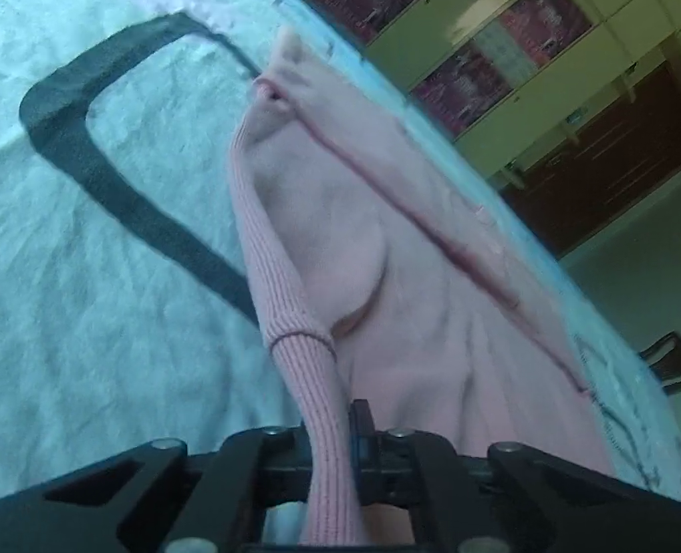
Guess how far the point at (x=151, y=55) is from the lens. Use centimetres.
25.9
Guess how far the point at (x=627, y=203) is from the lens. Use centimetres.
346.4
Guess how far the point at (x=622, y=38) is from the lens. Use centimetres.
232.0
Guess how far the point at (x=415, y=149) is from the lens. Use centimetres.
59.7
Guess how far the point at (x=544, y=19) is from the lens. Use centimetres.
234.1
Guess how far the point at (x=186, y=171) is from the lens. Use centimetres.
22.2
